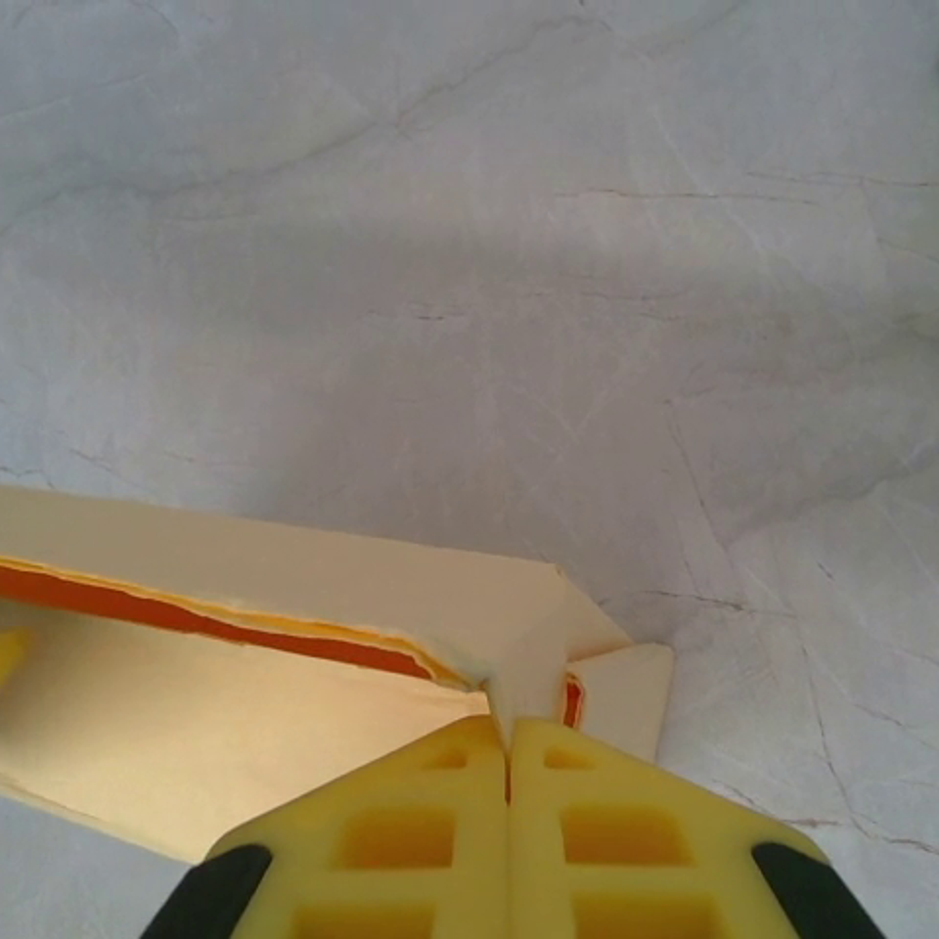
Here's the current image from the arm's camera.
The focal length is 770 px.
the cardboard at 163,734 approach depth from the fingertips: 1.1in
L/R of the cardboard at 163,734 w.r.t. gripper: left
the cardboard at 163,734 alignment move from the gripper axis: 2.3in left; 1.0in down
